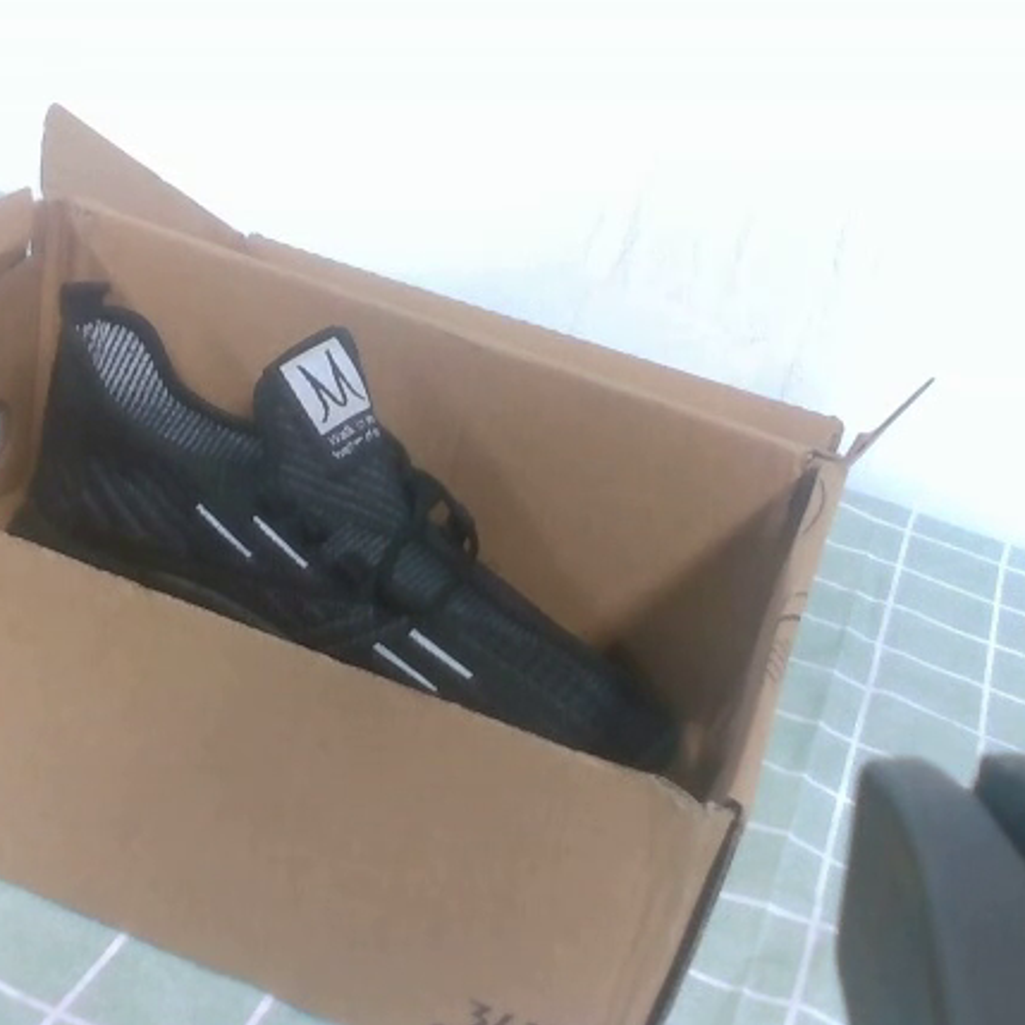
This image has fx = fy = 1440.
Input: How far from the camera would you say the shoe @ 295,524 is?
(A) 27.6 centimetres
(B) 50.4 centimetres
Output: B
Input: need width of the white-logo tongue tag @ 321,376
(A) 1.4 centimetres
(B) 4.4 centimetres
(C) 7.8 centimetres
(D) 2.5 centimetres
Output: D
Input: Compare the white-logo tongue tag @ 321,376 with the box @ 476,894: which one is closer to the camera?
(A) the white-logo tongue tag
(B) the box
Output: B
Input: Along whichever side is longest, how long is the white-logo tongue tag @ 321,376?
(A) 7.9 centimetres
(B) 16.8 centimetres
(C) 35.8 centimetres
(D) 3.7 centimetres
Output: D
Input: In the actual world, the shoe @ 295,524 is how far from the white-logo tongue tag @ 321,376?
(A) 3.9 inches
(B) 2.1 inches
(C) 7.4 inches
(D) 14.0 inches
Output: B
